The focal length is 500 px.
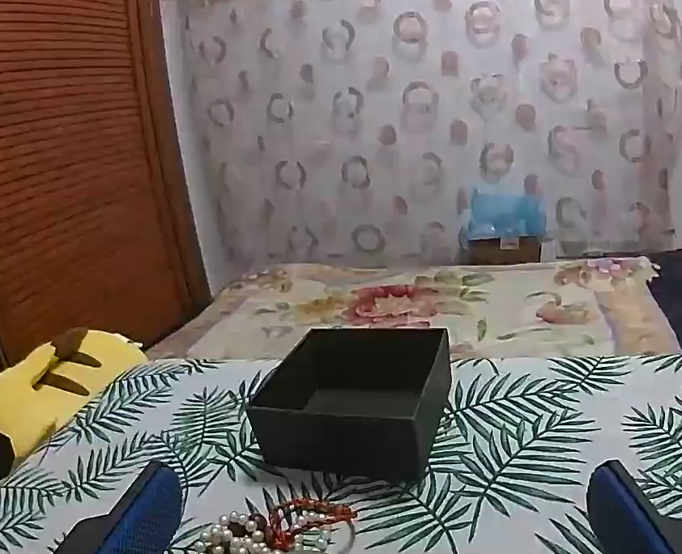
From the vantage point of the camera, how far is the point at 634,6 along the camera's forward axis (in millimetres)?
1650

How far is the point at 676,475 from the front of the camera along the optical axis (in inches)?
10.29

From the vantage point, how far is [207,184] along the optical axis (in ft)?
8.09

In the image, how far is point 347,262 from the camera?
2410mm

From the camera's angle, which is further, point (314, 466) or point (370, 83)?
point (370, 83)

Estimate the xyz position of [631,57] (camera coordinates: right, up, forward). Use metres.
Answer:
(1.205, 0.980, 1.731)

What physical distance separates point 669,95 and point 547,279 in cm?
121.4

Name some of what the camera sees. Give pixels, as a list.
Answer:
- box [356, 402]

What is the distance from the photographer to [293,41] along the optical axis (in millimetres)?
2130

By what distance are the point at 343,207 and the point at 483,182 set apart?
0.66 metres

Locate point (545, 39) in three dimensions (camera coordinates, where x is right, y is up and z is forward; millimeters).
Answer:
(842, 1044, 1842)

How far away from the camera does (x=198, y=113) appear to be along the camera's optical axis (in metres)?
2.35

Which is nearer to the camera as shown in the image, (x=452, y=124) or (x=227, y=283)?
(x=452, y=124)

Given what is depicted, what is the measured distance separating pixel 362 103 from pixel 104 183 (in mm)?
1284

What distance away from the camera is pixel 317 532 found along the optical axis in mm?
294

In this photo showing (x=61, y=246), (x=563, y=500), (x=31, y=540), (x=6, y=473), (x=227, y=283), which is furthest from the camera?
(x=227, y=283)

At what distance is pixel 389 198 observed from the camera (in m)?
2.26

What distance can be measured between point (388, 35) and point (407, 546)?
2.15m
